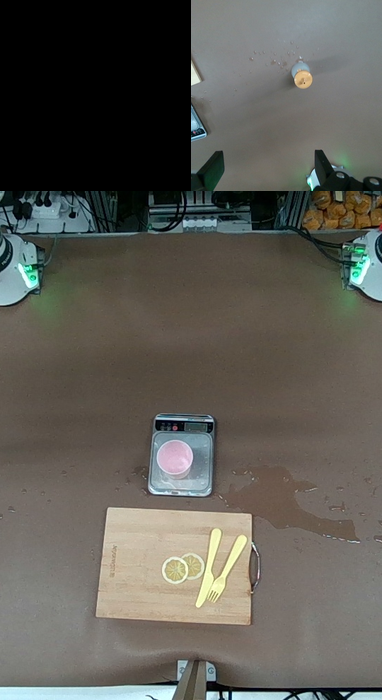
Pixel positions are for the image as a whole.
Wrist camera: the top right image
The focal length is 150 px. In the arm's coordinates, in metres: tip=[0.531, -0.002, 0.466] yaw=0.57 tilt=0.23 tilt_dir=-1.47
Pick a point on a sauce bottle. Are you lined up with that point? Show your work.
Sauce bottle: pixel (301, 76)
Spot straight below the gripper: (288, 73)
Gap right in the picture ≈ 0.044 m
Gap up in the picture ≈ 0.023 m
Picture right, in the arm's axes = (cos(yaw), sin(yaw)) = (cos(0.57), sin(0.57)) = (0.842, 0.540)
Picture up, in the arm's axes = (-sin(yaw), cos(yaw)) = (-0.540, 0.842)
Move = gap right · picture right + gap up · picture up = 0.044 · (0.842, 0.540) + 0.023 · (-0.540, 0.842) = (0.025, 0.043) m
Target = tip + move = (0.531, -0.002) + (0.025, 0.043) = (0.556, 0.041) m
Distance to move = √(0.025² + 0.043²) = 0.050 m
Lined up (within 0.02 m)? 0.050 ≥ 0.02, so no
